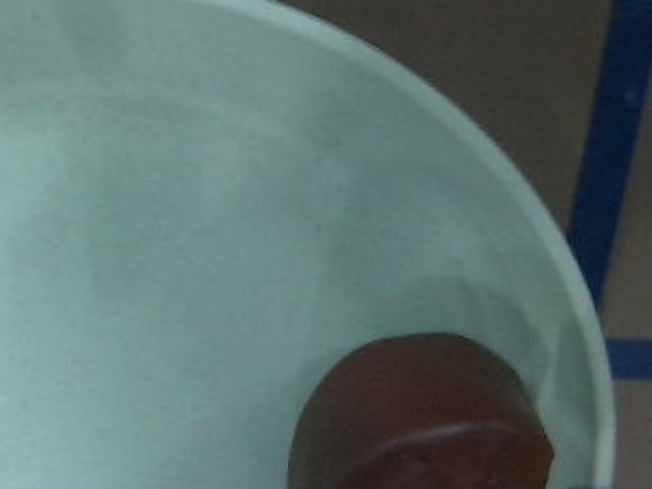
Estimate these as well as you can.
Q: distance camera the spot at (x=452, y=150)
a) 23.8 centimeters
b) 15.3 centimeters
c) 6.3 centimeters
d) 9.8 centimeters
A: b
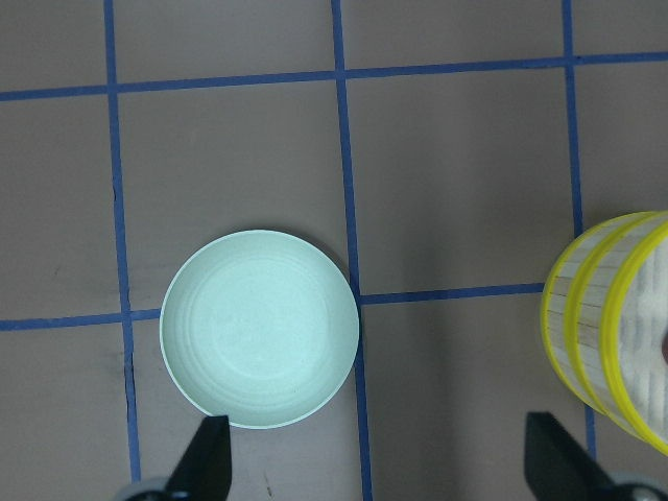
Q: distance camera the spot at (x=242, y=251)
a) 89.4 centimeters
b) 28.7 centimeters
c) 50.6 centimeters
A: c
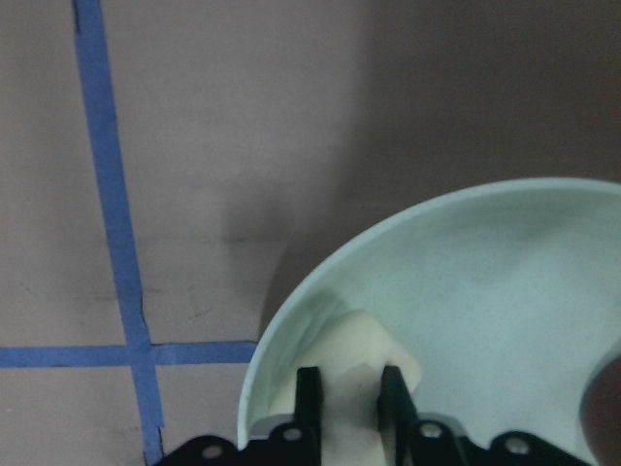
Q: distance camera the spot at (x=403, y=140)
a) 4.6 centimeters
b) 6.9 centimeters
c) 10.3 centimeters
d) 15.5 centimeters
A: d
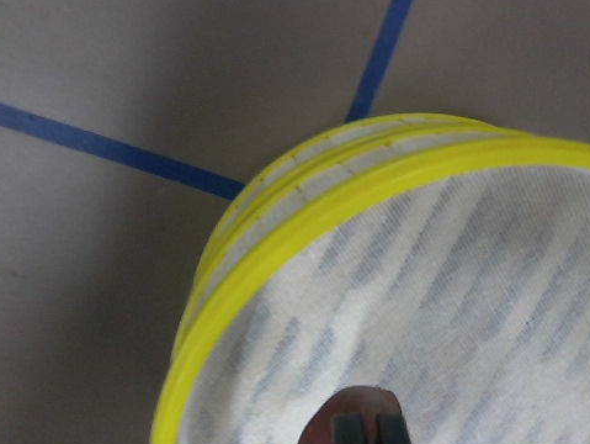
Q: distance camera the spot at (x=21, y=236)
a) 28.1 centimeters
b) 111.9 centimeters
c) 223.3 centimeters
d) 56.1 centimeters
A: a
